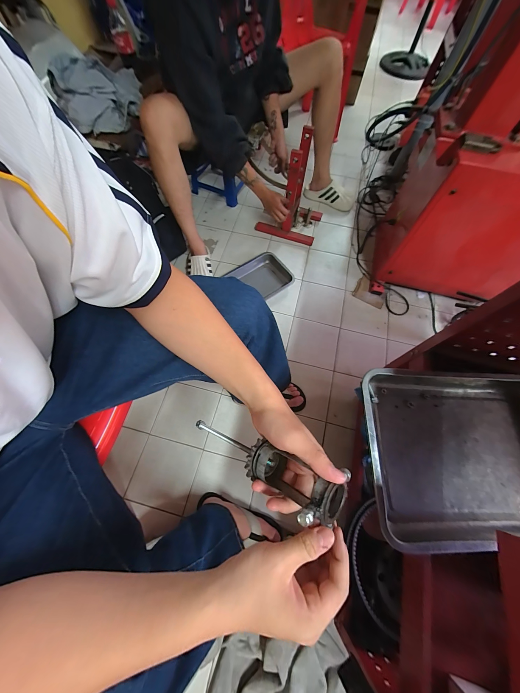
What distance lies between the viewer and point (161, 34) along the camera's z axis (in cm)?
68.2

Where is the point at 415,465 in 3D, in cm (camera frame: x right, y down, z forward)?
(29.4, 22.4, 45.7)

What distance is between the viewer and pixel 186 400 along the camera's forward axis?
88.3 centimetres

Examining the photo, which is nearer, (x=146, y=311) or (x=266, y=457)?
(x=266, y=457)

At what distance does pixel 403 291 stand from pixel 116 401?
44.90 inches

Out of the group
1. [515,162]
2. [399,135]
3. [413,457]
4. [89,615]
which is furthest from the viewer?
[399,135]

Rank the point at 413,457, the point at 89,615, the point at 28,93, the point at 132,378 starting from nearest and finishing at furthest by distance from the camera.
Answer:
the point at 28,93, the point at 89,615, the point at 132,378, the point at 413,457

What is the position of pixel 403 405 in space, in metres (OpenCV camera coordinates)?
(0.289, 0.119, 0.487)

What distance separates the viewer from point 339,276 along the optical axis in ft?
3.572

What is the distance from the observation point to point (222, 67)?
726mm

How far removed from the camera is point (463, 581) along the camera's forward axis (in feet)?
1.412

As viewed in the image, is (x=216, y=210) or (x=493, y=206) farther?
(x=216, y=210)

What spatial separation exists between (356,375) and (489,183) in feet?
2.352

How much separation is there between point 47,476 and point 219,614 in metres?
0.310

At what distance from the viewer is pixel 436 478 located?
1.472ft

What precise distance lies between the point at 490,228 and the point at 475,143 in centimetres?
43.6

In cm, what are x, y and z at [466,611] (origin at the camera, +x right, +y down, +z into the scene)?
(35.9, 46.1, 41.9)

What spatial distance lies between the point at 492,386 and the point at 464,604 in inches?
15.65

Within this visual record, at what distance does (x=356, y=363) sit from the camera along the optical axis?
0.947 m

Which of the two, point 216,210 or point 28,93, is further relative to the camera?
point 216,210

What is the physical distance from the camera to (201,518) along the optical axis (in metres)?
0.601

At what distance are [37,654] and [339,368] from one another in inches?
35.81

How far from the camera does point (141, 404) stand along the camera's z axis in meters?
0.870
